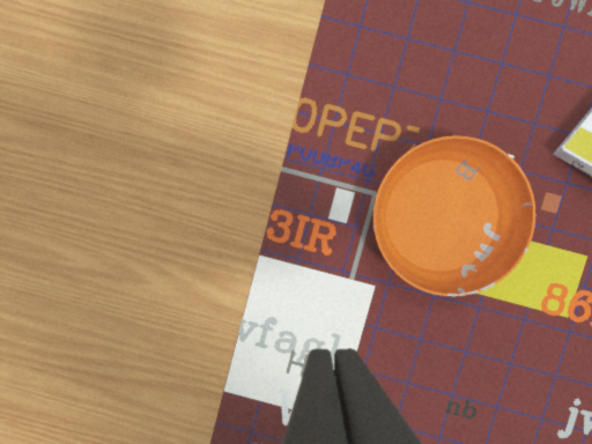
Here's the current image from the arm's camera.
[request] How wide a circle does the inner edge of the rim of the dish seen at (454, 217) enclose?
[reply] 6.8 cm.
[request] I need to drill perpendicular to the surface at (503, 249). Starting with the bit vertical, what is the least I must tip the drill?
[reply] 54 degrees.
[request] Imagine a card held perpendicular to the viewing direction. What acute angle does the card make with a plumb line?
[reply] 87 degrees.
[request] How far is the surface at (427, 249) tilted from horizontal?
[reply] 0 degrees.
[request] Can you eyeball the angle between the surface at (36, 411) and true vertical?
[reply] 90 degrees.
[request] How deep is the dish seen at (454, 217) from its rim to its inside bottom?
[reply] 1.3 cm.
